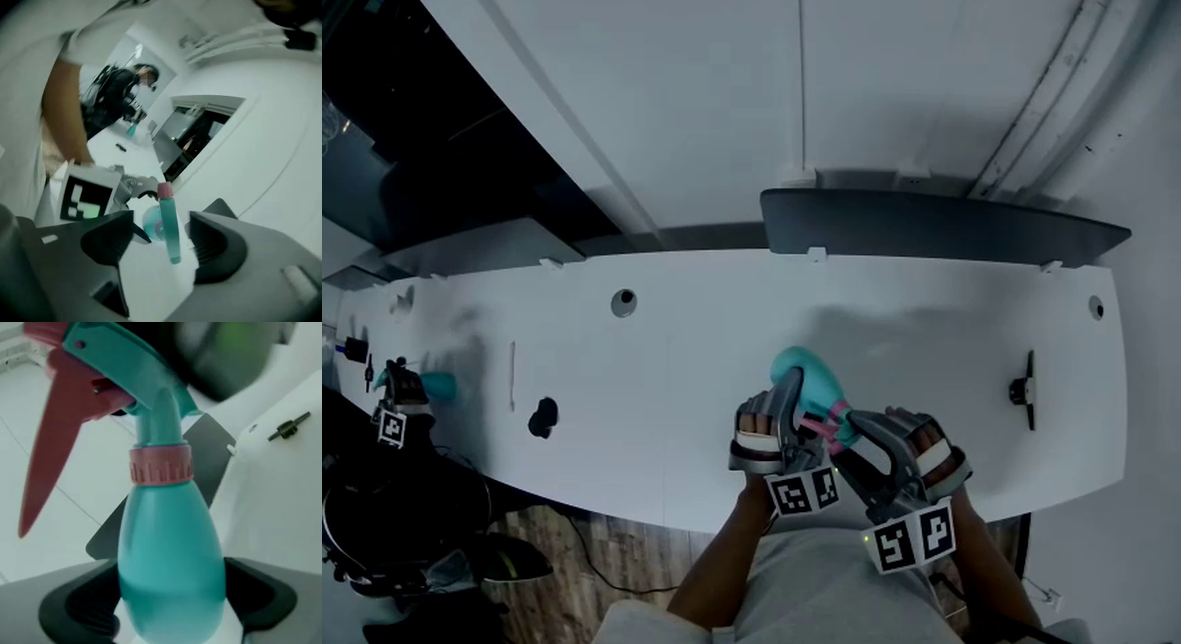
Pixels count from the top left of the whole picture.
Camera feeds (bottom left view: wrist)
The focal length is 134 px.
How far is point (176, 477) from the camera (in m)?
0.083
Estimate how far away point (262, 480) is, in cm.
32.1
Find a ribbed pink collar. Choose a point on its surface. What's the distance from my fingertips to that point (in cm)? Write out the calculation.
Where the fingertips would meet: pixel (177, 553), depth: about 11.0 cm
Ribbed pink collar: pixel (160, 464), depth: about 7.9 cm
Ahead = object depth - fingertip depth = 7.9 - 11.0 = -3.1 cm
Right of the fingertips: about -1.2 cm
Down from the fingertips: about -7.0 cm
Distance = sqrt(ahead^2 + right^2 + down^2) = sqrt((-3.1)^2 + (-1.2)^2 + (-7.0)^2) = 7.7 cm
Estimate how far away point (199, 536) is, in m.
0.082
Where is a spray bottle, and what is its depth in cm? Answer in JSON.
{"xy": [172, 549], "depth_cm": 7.7}
